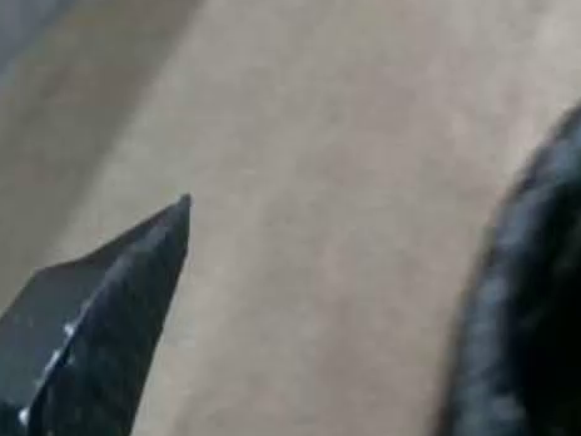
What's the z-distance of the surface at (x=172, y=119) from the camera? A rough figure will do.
Around 55 cm.

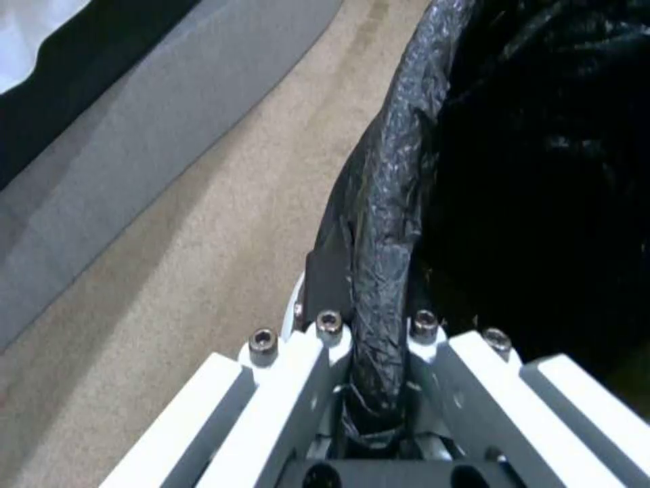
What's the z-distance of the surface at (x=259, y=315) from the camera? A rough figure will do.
Around 48 cm.

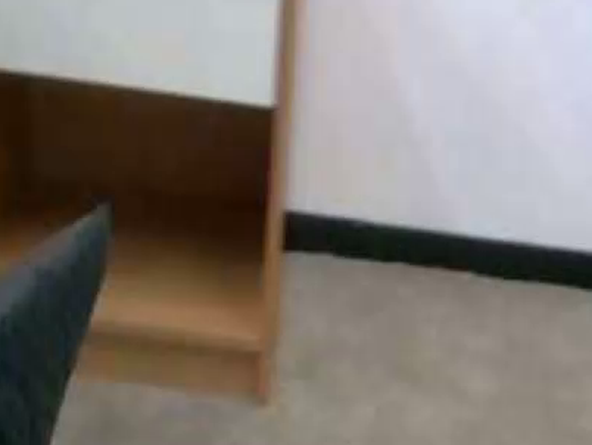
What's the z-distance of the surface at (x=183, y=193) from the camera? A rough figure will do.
Around 105 cm.

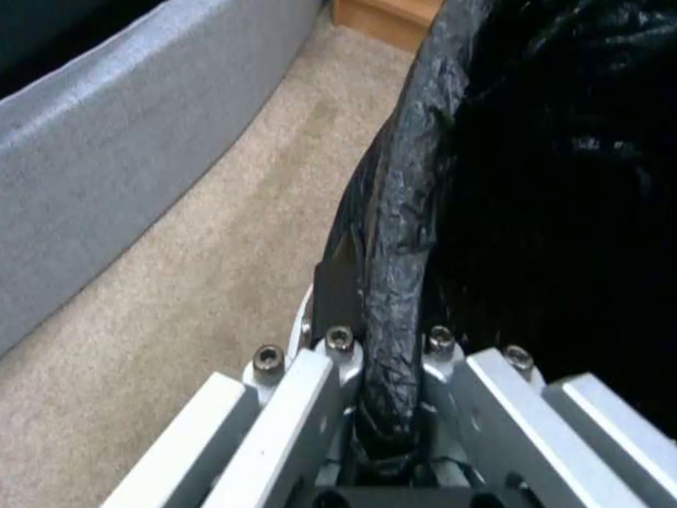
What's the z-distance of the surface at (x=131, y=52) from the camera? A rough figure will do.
Around 40 cm.

